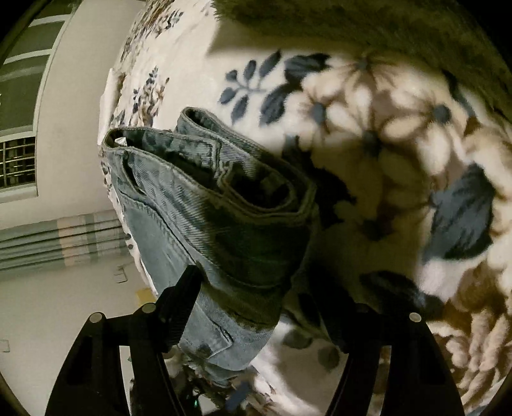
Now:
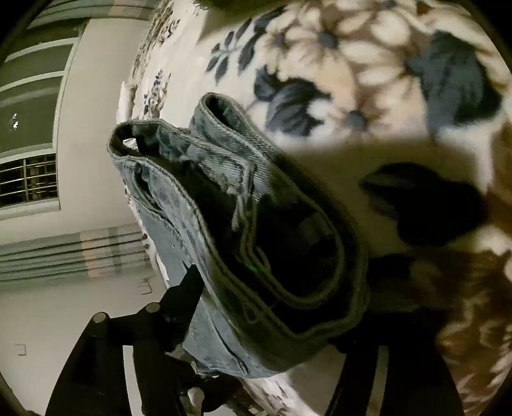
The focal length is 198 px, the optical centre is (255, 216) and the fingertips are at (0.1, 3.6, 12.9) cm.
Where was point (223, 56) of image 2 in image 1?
[242, 93]
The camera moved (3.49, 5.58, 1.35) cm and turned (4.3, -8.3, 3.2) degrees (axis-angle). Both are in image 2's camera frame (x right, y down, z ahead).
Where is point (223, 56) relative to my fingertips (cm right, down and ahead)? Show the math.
Same point in image 1: (242, 93)
Lens distortion: too large to triangulate
Estimated depth ≈ 13.6 cm
Right of the camera ≈ -2.9 cm
Down from the camera ≈ -14.7 cm
From the fingertips = (right, down, depth) − fingertips = (-2.9, -14.7, 13.6) − (0.1, 3.6, 12.9) = (-3.0, -18.3, 0.7) cm
Between the fingers? no
